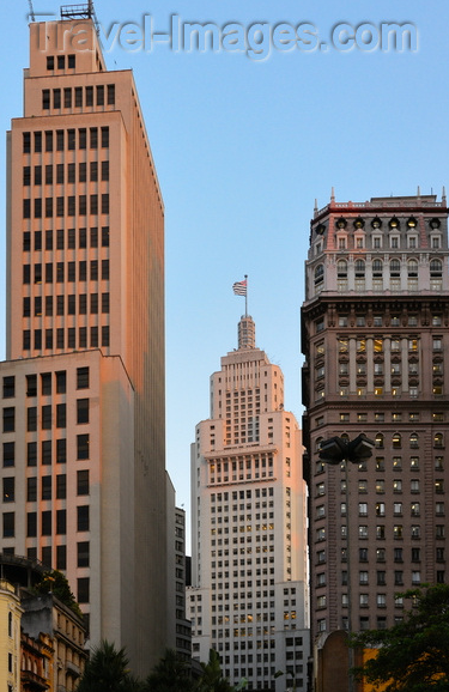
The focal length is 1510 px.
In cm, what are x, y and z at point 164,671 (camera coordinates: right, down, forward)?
(-281, 1526, 7123)

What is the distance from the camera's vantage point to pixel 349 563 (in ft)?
203

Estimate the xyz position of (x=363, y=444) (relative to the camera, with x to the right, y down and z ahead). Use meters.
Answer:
(5.55, 3.95, 60.52)

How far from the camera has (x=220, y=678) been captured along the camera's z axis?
6017 cm

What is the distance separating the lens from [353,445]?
198 feet

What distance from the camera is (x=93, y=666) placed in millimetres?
65478

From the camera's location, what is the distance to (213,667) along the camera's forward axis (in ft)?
176

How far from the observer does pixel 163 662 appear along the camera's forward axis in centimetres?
7179

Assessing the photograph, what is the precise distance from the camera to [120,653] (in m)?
66.0

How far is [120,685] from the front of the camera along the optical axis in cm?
6529

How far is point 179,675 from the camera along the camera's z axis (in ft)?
235
